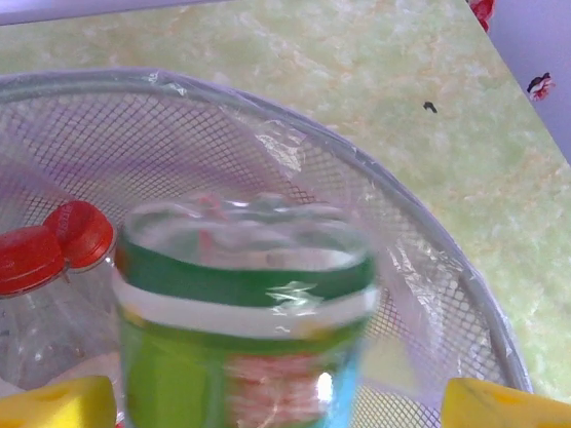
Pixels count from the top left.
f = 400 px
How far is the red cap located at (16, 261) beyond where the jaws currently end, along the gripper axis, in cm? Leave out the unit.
6.1
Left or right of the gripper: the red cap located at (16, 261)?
left
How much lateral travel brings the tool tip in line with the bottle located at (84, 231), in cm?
left by 8.8
